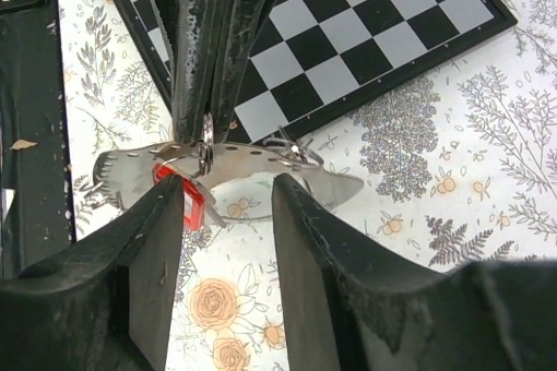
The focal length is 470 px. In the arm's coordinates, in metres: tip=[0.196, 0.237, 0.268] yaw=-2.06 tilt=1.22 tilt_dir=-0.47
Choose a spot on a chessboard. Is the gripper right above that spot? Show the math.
Chessboard: pixel (387, 6)
Going straight down, the gripper lands at: (250, 252)
Error right in the image ≈ 0.132 m
Error up in the image ≈ 0.218 m
Image right, in the arm's axes = (cos(yaw), sin(yaw)) = (cos(-2.06), sin(-2.06)) = (-0.470, -0.883)
Image up, in the arm's axes = (-sin(yaw), cos(yaw)) = (0.883, -0.470)
Move = error right × image right + error up × image up = 0.132 × (-0.470, -0.883) + 0.218 × (0.883, -0.470) = (0.130, -0.219) m
Goal = tip + move = (0.196, 0.237) + (0.130, -0.219) = (0.326, 0.018) m
Distance to move = √(0.130² + (-0.219)²) = 0.255 m
Lined up (within 0.02 m)? 0.255 ≥ 0.02, so no
